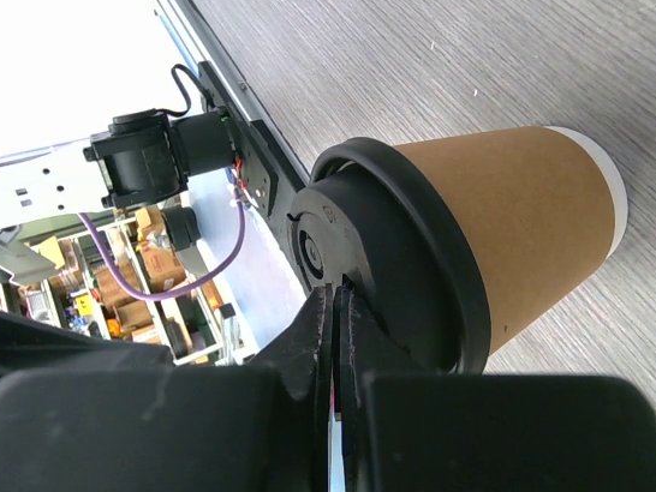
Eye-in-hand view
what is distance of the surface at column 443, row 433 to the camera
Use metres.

approx. 0.031 metres

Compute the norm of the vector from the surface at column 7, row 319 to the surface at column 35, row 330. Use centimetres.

approx. 1.1 centimetres

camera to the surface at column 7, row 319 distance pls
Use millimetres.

approx. 172 millimetres

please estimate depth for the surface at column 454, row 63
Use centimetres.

approx. 21.3 centimetres

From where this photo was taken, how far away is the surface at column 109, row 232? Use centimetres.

approx. 390.4 centimetres

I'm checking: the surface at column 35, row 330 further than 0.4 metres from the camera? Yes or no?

no

